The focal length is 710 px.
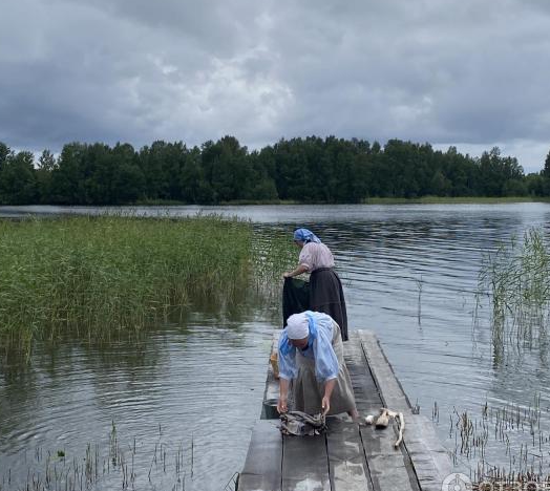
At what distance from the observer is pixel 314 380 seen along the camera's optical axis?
7.31 m

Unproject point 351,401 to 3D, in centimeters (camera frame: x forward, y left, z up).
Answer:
(750, -80, -163)

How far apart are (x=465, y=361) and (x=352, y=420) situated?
6876 millimetres

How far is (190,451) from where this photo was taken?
9.07m

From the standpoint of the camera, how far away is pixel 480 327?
664 inches

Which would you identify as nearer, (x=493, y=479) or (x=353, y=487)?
(x=353, y=487)

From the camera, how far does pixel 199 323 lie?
17291mm

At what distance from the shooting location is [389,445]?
684 cm

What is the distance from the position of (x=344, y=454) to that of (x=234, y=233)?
18.3m

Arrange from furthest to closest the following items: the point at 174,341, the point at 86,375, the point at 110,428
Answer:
the point at 174,341, the point at 86,375, the point at 110,428

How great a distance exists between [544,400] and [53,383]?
316 inches

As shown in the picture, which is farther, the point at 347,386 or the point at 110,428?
the point at 110,428

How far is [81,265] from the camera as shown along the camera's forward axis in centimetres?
1682

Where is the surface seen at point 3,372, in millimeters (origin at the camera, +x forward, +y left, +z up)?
(12588, 4745, -2230)

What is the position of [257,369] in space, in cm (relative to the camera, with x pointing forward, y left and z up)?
(1313, 32, -228)

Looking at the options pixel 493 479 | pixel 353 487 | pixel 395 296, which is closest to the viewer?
pixel 353 487

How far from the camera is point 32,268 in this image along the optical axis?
15.2 meters

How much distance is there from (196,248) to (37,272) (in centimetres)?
633

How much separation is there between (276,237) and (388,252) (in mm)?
7830

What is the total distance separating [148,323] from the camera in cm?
1696

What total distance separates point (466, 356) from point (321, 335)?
810cm

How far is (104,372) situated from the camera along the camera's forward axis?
12827mm

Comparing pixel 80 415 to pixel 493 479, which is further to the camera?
pixel 80 415
